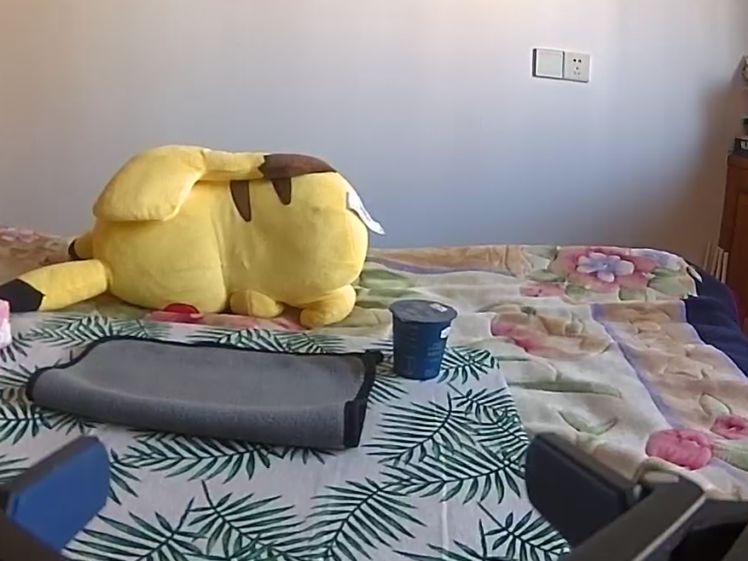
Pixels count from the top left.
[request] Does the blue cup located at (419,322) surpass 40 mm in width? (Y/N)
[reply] Y
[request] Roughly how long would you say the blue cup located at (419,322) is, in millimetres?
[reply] 80 mm
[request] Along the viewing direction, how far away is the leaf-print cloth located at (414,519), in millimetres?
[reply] 407 mm
